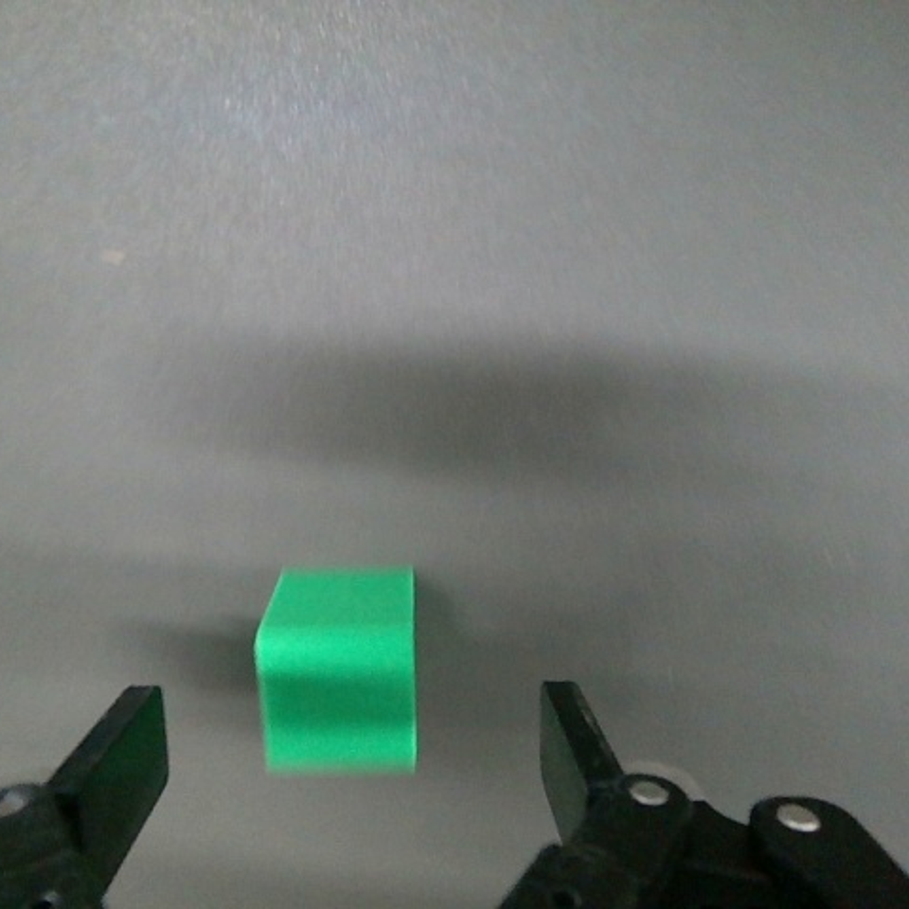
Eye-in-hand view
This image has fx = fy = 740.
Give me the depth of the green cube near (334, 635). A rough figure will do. Approximately 15 centimetres
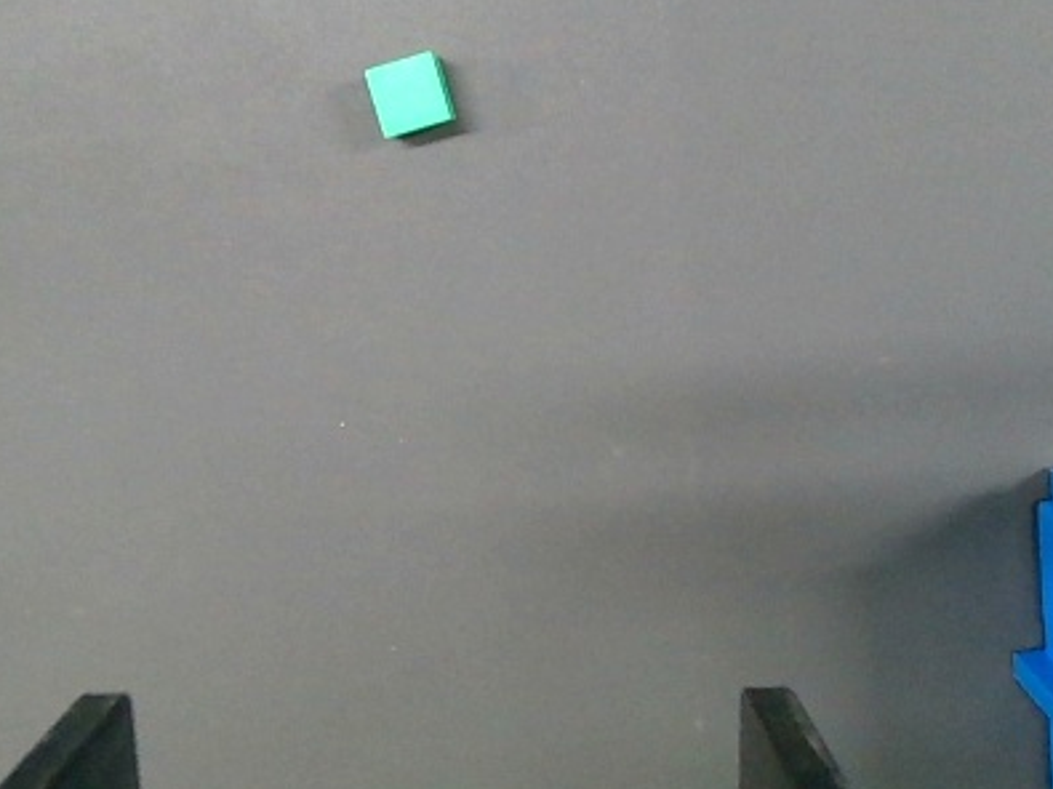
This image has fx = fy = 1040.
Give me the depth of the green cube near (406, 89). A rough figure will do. Approximately 52 centimetres
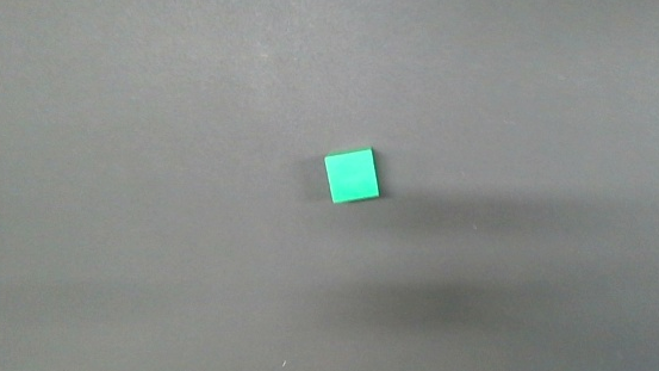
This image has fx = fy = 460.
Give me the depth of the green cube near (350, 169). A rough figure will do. Approximately 34 centimetres
